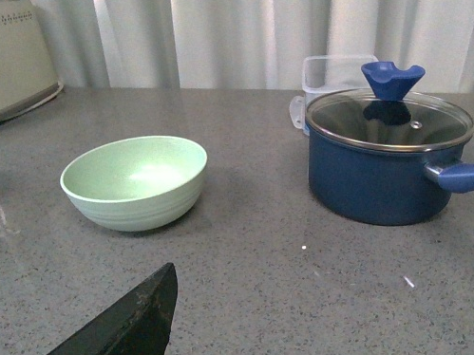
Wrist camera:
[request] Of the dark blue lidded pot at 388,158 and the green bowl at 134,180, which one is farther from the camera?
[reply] The green bowl
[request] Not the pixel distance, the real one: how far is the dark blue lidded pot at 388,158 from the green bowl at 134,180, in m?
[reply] 0.28 m
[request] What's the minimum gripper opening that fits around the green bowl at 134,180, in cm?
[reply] 12 cm
